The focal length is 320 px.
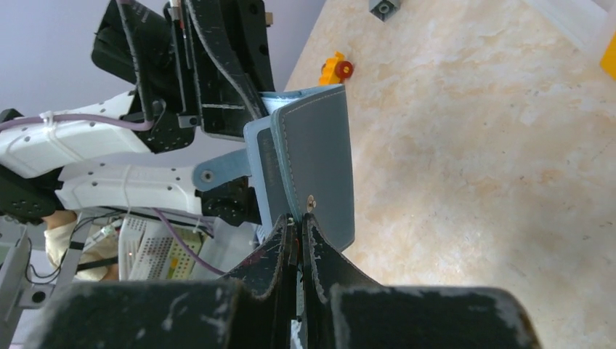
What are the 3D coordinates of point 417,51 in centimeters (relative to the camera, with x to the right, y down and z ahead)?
(13.8, -15.7, 39.5)

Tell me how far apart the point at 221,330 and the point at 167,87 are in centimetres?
32.8

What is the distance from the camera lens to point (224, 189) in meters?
0.482

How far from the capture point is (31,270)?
691mm

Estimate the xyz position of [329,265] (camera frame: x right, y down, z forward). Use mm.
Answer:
(6, 24, 85)

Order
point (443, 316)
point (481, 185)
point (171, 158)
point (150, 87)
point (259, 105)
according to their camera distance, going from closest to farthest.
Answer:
point (443, 316), point (259, 105), point (481, 185), point (150, 87), point (171, 158)

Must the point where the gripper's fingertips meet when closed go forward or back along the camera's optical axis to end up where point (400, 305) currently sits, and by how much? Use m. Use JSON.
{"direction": "back", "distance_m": 0.117}

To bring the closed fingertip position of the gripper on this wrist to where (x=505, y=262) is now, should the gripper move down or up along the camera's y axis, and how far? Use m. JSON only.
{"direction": "down", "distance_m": 0.047}

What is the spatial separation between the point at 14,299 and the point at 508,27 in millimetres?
930

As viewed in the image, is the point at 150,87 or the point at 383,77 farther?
the point at 383,77

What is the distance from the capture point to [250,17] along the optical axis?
231 mm

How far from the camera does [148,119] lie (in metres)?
0.326

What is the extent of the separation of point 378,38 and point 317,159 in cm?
38.9

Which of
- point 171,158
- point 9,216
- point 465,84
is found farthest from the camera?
point 171,158

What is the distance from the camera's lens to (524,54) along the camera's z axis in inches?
10.94

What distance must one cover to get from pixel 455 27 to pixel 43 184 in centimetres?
54.9

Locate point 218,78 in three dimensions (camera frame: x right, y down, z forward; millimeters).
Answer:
(-65, -71, 226)

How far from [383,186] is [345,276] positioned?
0.315 metres

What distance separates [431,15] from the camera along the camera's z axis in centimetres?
39.1

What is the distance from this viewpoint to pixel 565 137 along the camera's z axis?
9.21 inches

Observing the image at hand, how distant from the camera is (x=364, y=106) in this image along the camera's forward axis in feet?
1.498

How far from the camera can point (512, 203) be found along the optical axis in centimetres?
25.3

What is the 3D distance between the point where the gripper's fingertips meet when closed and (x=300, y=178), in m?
0.020

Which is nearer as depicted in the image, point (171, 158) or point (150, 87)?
point (150, 87)

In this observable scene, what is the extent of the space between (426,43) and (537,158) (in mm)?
206

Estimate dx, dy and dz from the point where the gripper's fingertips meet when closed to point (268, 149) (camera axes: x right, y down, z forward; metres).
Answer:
(-0.014, -0.033, -0.005)

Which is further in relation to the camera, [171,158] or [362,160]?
[171,158]
